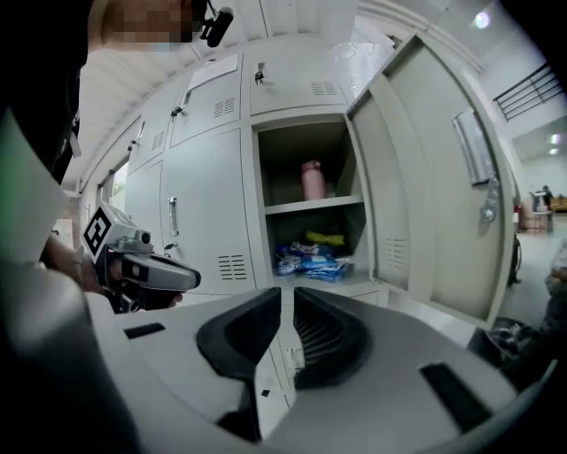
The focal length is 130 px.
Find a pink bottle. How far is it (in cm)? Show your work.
Position in the image: (310, 180)
Edge pixels: (301, 181), (324, 178)
Size in pixels = √((324 − 301)² + (181 − 178)²) = 23 px
Physical size ≈ 7.3 cm
Depth = focal length × physical size ÷ size in pixels = 130 × 7.3 ÷ 23 = 41.3 cm
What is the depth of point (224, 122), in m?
0.302
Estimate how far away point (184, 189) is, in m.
0.312
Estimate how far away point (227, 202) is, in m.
0.302
